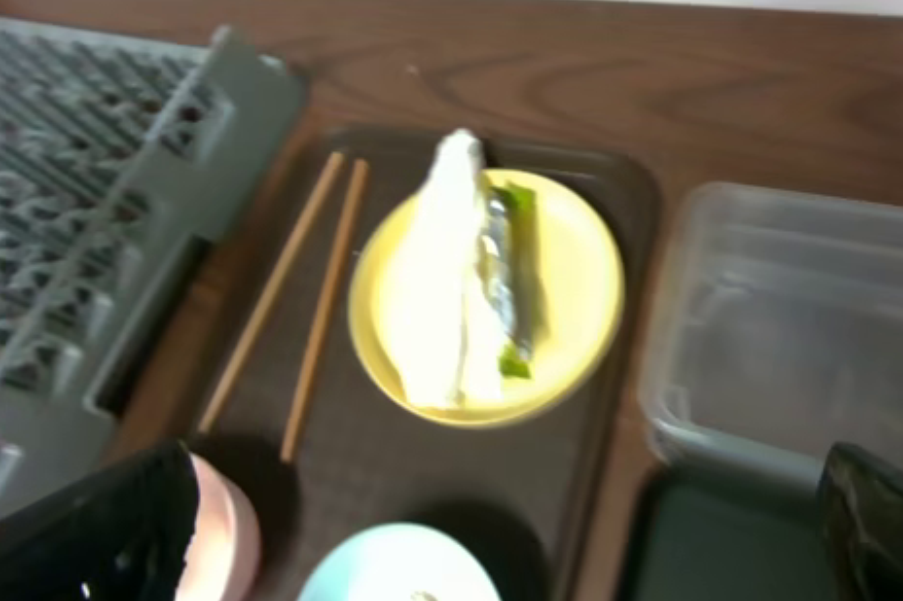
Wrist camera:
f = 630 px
In 3D, how far are the fingertips from the light-blue bowl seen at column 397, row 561 (inches)?
Answer: ~11.7 inches
